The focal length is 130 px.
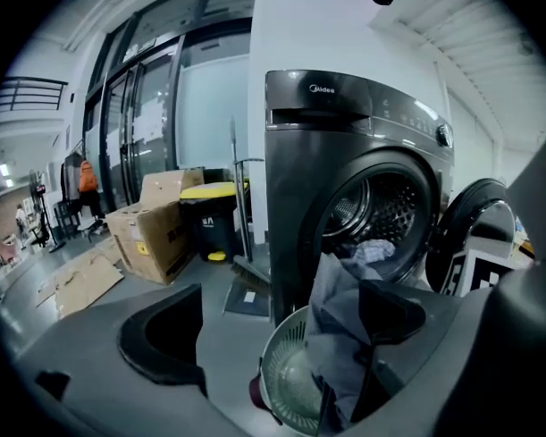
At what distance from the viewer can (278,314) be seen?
1.246ft

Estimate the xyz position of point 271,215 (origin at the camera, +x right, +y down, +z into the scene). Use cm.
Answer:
(-0.4, -0.5, 26.9)

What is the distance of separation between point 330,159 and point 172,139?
1660mm

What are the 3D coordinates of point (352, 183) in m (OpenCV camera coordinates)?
(0.159, -0.070, 0.241)

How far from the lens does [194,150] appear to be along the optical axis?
1243 mm

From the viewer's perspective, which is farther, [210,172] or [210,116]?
[210,172]

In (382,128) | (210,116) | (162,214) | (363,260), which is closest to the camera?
(382,128)

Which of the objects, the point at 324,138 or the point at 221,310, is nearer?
the point at 324,138

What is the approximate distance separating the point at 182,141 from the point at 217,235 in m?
1.173

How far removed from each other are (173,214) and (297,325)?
927mm

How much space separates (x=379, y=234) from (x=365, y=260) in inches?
10.18

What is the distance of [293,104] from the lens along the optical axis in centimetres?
19.4

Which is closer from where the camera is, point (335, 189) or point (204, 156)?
point (335, 189)

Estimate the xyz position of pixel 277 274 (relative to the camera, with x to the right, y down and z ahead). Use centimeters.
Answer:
(1.0, 14.0, 32.0)

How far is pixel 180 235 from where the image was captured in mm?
860

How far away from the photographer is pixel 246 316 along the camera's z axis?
1.829ft

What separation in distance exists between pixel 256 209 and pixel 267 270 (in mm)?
567

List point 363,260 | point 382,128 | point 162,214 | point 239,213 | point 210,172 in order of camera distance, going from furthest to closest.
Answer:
point 210,172 → point 162,214 → point 239,213 → point 363,260 → point 382,128

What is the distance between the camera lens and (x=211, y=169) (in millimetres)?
1439

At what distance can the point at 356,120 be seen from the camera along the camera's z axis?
194 millimetres

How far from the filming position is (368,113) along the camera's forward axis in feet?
0.589

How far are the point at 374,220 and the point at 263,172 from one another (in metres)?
0.804

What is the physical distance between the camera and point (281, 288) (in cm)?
33.6
